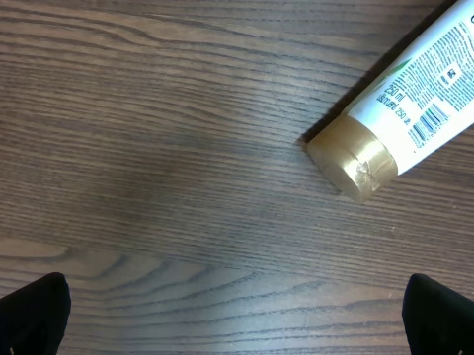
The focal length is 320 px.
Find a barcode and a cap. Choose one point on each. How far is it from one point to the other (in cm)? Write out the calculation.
Barcode: pixel (434, 118), depth ≈ 17.1 cm
Cap: pixel (352, 157), depth ≈ 17.1 cm
Difference in the image plane ≈ 4.9 cm
Depth difference = 17.1 - 17.1 = 0.0 cm
Total distance = sqrt(difference in the image plane^2 + depth difference^2) = sqrt(4.9^2 + 0.0^2) = 4.9 cm
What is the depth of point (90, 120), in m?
0.217
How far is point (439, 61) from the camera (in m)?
0.172
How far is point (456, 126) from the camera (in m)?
0.175
